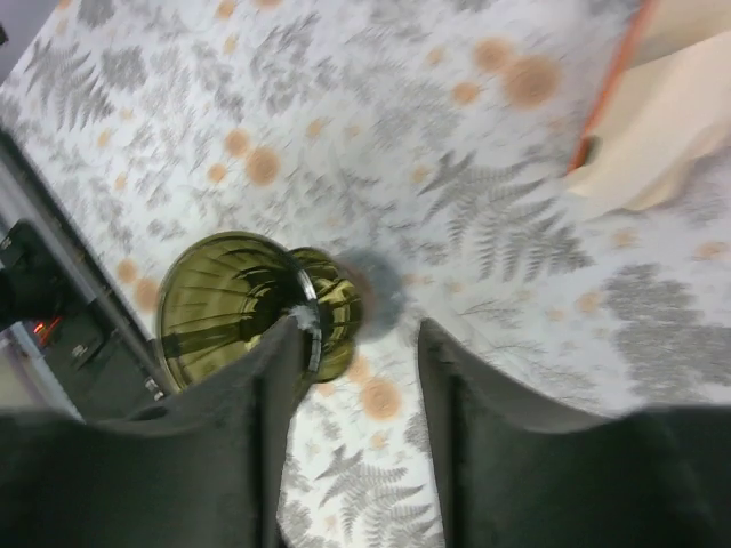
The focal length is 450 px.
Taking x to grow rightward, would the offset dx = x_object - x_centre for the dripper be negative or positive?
Negative
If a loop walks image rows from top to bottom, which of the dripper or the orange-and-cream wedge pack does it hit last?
The dripper
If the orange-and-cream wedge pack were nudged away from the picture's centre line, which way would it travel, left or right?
Right
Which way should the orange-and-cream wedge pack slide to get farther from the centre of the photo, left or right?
Right
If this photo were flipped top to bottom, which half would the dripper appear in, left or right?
Left
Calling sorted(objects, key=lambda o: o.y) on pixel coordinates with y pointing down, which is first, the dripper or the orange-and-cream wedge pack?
The orange-and-cream wedge pack
